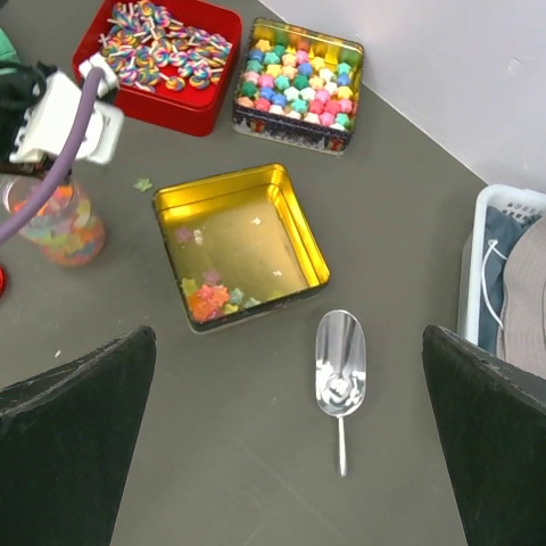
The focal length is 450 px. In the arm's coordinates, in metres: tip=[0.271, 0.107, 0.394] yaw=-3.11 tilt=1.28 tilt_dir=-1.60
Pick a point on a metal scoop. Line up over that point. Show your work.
Metal scoop: pixel (339, 338)
Spot straight below the gripper: (219, 427)
Offset right in the image ≈ 0.123 m
Offset up in the image ≈ 0.093 m
Image right, in the arm's axes = (cos(yaw), sin(yaw)) = (cos(-3.11), sin(-3.11)) = (-1.000, -0.032)
Image up, in the arm's axes = (-sin(yaw), cos(yaw)) = (0.032, -1.000)
Move = offset right * image right + offset up * image up = 0.123 * (-1.000, -0.032) + 0.093 * (0.032, -1.000) = (-0.120, -0.097) m
Target = tip + move = (0.271, 0.107) + (-0.120, -0.097) = (0.151, 0.010) m
Length of the move = sqrt((-0.120)^2 + (-0.097)^2) = 0.154 m
Already lined up (within 0.02 m)? 0.154 >= 0.02, so no
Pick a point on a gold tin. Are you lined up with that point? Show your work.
Gold tin: pixel (246, 256)
Spot straight below the gripper: (219, 427)
Offset right in the image ≈ 0.019 m
Offset up in the image ≈ 0.206 m
Image right, in the arm's axes = (cos(yaw), sin(yaw)) = (cos(-3.11), sin(-3.11)) = (-1.000, -0.032)
Image up, in the arm's axes = (-sin(yaw), cos(yaw)) = (0.032, -1.000)
Move = offset right * image right + offset up * image up = 0.019 * (-1.000, -0.032) + 0.206 * (0.032, -1.000) = (-0.012, -0.207) m
Target = tip + move = (0.271, 0.107) + (-0.012, -0.207) = (0.259, -0.100) m
Length of the move = sqrt((-0.012)^2 + (-0.207)^2) = 0.207 m
Lined up (within 0.02 m)? 0.207 >= 0.02, so no
